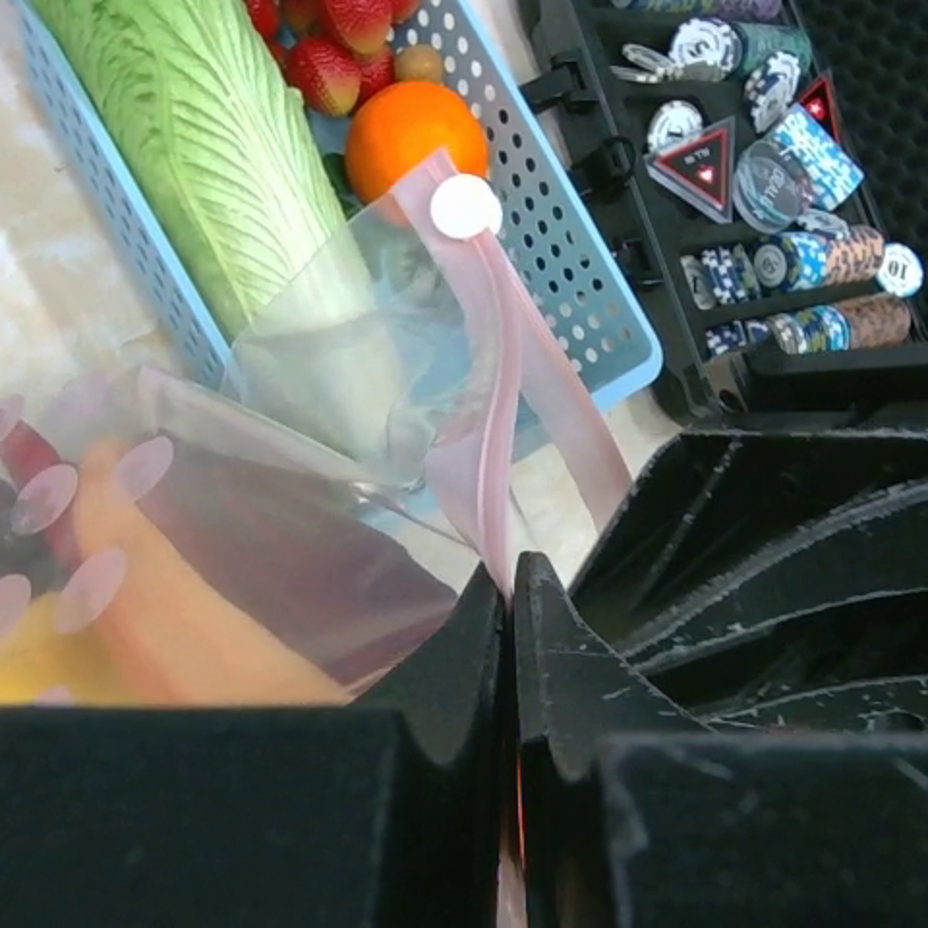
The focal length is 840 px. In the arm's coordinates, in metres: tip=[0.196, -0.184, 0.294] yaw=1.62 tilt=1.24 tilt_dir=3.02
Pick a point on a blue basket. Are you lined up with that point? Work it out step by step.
Blue basket: pixel (551, 240)
Spot straight below the gripper: (245, 677)
Error right in the image ≈ 0.129 m
Error up in the image ≈ 0.235 m
Image right, in the arm's axes = (cos(yaw), sin(yaw)) = (cos(1.62), sin(1.62)) = (-0.049, 0.999)
Image up, in the arm's axes = (-sin(yaw), cos(yaw)) = (-0.999, -0.049)
Move = error right · image right + error up · image up = 0.129 · (-0.049, 0.999) + 0.235 · (-0.999, -0.049) = (-0.241, 0.117) m
Target = tip + move = (0.196, -0.184) + (-0.241, 0.117) = (-0.045, -0.067) m
Distance to move = √((-0.241)² + 0.117²) = 0.268 m
Lined up (within 0.02 m)? 0.268 ≥ 0.02, so no
